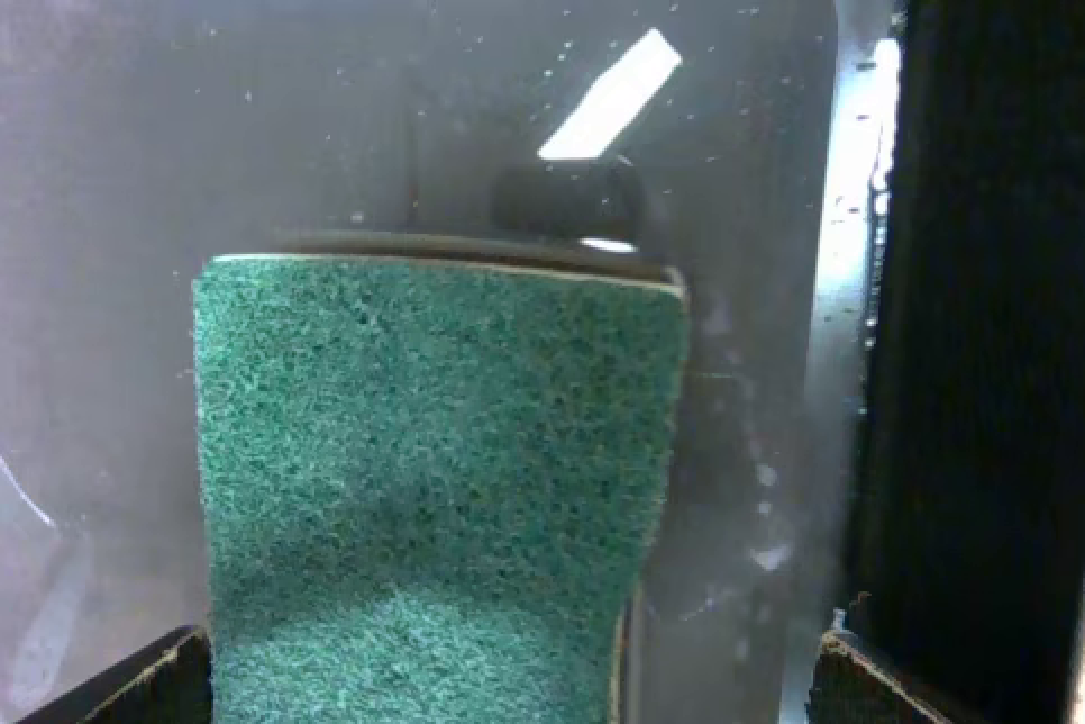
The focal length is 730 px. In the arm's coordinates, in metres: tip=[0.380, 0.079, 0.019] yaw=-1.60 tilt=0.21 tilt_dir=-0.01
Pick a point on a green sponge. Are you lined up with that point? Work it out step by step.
Green sponge: at (439, 394)
Going straight down, the gripper lands at: (508, 669)
Offset right in the picture: about -0.008 m
Offset up in the picture: about 0.038 m
Picture right, in the arm's axes = (cos(yaw), sin(yaw)) = (cos(-1.60), sin(-1.60)) = (-0.029, -1.000)
Picture up, in the arm's axes = (-sin(yaw), cos(yaw)) = (1.000, -0.029)
Move = offset right * picture right + offset up * picture up = -0.008 * (-0.029, -1.000) + 0.038 * (1.000, -0.029) = (0.038, 0.007) m
New position = tip + move = (0.380, 0.079) + (0.038, 0.007) = (0.418, 0.086) m
Length of the move = sqrt(0.038^2 + 0.007^2) = 0.039 m
Lined up (within 0.02 m)? 0.039 >= 0.02, so no
